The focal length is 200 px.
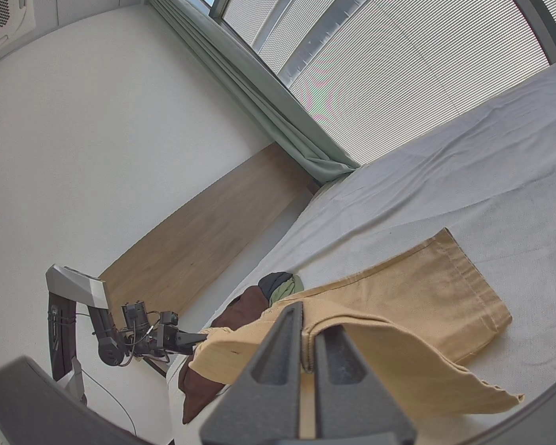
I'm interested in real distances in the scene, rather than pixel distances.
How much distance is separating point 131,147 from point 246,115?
0.798 meters

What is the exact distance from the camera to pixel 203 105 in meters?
1.237

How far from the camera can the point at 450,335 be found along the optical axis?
0.173 m

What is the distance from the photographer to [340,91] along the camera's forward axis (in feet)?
3.194

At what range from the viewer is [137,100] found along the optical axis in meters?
1.038

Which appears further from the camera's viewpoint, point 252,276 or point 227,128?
point 227,128

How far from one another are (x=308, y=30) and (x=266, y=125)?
648 mm

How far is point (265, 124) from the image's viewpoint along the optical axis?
1.262 metres

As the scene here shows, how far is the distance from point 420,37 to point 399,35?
10.4 cm

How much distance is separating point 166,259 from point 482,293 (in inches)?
43.15

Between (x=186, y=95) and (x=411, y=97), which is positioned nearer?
(x=411, y=97)

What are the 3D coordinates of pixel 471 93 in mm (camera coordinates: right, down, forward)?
(894, -582, 573)

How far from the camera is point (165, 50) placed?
1174mm

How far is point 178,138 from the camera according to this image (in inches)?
44.22

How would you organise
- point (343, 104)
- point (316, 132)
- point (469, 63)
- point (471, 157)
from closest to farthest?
point (471, 157) → point (469, 63) → point (343, 104) → point (316, 132)

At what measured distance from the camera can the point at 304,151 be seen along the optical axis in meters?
1.254

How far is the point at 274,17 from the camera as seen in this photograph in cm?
89.0

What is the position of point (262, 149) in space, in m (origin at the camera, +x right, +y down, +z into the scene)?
(-0.117, -0.500, 1.364)

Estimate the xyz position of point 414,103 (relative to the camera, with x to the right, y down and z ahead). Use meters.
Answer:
(0.683, -0.589, 0.781)

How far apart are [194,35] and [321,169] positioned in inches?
54.37

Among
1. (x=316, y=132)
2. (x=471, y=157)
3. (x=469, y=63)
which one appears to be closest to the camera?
(x=471, y=157)

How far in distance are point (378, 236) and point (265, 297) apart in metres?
0.366

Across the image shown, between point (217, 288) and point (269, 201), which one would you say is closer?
point (217, 288)
